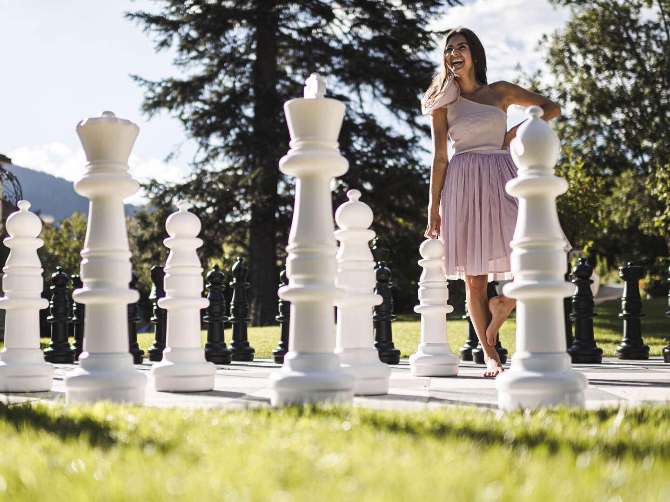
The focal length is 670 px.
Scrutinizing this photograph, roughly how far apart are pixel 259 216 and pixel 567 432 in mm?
15815

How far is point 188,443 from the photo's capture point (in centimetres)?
175

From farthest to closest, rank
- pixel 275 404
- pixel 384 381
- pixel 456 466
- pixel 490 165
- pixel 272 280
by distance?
pixel 272 280 > pixel 490 165 > pixel 384 381 > pixel 275 404 > pixel 456 466

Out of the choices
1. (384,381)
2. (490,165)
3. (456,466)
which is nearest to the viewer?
(456,466)

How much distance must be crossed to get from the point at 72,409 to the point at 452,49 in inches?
126

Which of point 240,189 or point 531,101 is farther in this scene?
point 240,189

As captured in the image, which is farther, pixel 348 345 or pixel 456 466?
pixel 348 345

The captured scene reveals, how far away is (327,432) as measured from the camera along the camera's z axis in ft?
6.05

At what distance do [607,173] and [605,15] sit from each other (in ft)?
20.4

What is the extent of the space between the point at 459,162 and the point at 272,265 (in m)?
13.5

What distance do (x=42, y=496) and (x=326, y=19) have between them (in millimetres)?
18299

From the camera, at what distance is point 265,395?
10.1ft

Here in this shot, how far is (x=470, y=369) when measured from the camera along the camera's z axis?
481 cm

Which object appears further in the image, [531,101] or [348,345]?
[531,101]

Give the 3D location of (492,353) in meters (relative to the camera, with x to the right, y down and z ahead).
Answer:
(0.97, 0.63, 4.15)

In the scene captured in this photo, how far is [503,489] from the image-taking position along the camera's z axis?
131cm

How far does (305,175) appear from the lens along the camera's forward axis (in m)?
2.63

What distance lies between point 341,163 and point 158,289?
147 inches

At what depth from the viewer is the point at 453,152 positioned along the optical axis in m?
4.50

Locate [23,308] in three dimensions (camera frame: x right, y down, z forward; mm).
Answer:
(-1660, 307, 3576)

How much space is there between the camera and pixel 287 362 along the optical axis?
8.36 ft

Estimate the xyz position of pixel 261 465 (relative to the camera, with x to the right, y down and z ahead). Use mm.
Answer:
(-162, 472, 1472)

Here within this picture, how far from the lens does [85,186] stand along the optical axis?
2.79 m
